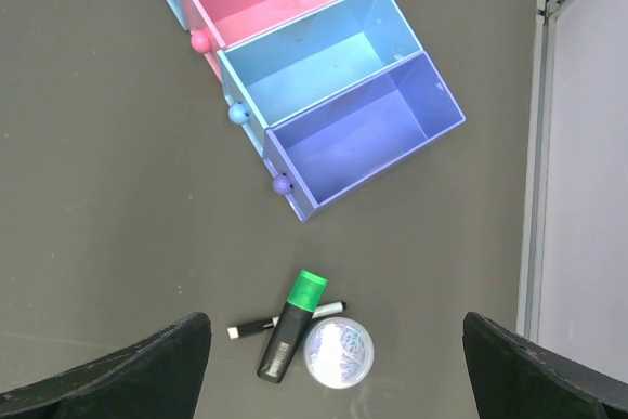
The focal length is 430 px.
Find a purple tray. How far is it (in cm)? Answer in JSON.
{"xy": [321, 154], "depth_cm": 42.1}
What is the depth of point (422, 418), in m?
0.418
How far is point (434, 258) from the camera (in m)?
0.441
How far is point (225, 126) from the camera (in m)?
0.409
